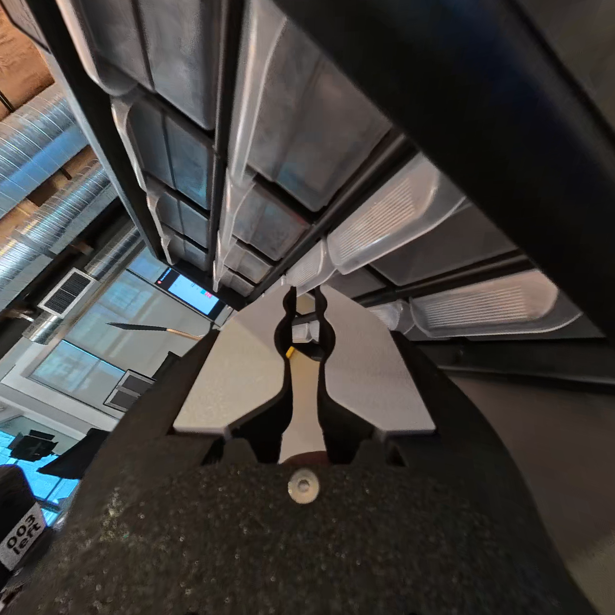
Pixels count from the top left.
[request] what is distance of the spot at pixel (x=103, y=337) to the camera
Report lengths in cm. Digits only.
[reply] 420.5
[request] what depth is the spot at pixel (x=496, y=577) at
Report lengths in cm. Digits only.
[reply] 3.9
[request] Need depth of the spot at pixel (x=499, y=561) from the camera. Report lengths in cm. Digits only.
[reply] 4.1
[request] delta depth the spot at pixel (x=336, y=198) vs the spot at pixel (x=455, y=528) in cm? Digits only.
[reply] 4.4
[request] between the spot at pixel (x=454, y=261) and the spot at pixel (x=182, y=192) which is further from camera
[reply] spot at pixel (x=182, y=192)
